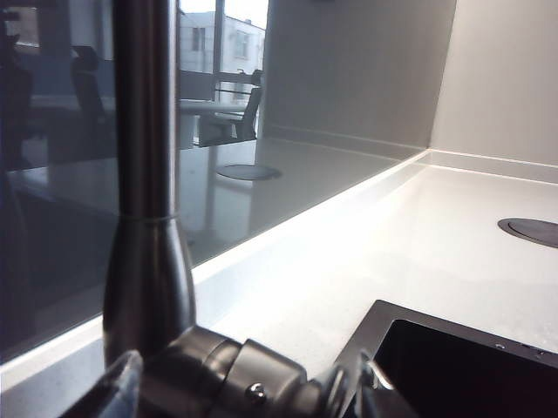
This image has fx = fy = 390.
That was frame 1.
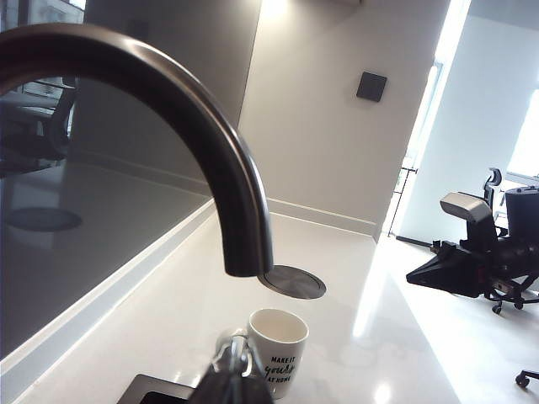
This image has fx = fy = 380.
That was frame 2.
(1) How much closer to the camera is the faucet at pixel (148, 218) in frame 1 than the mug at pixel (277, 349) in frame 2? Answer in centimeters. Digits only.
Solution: 34.3
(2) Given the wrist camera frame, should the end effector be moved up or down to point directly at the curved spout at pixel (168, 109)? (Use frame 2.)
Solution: up
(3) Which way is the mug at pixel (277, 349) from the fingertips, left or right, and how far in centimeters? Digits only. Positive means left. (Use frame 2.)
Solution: -0.7
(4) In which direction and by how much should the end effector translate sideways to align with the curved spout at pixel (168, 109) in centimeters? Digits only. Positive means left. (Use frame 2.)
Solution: 3.8
